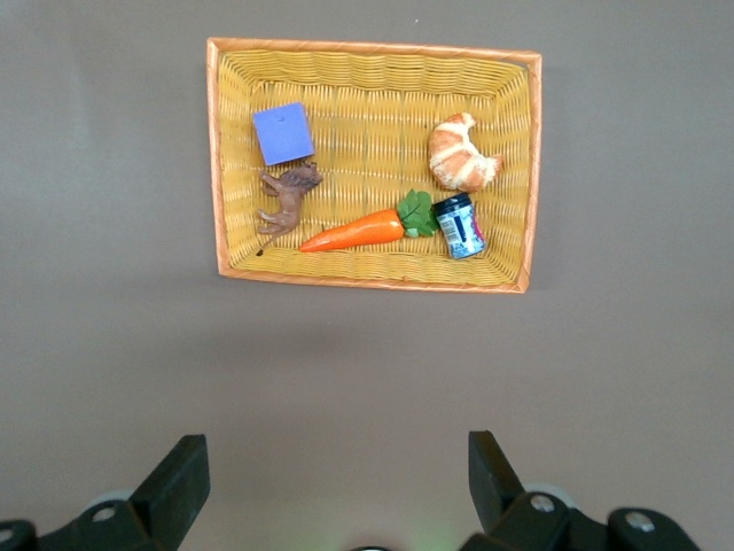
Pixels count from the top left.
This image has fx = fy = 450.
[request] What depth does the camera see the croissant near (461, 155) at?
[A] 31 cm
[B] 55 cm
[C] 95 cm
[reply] [B] 55 cm
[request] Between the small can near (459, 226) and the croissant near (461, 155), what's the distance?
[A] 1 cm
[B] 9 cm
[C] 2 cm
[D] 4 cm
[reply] [B] 9 cm
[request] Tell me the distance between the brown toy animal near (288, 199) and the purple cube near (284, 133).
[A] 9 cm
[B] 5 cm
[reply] [A] 9 cm
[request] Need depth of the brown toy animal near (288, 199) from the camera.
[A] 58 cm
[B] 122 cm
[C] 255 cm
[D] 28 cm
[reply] [A] 58 cm
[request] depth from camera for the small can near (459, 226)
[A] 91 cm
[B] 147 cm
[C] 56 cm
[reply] [C] 56 cm
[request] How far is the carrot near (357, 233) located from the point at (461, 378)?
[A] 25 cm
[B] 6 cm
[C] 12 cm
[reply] [A] 25 cm
